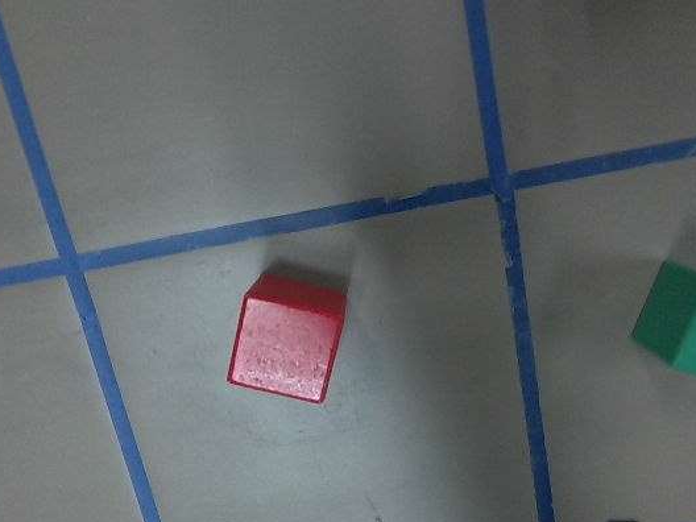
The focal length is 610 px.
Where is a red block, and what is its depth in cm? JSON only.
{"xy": [290, 319], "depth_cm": 29.2}
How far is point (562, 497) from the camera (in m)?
0.376
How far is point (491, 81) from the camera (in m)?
0.309
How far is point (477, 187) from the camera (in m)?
0.323
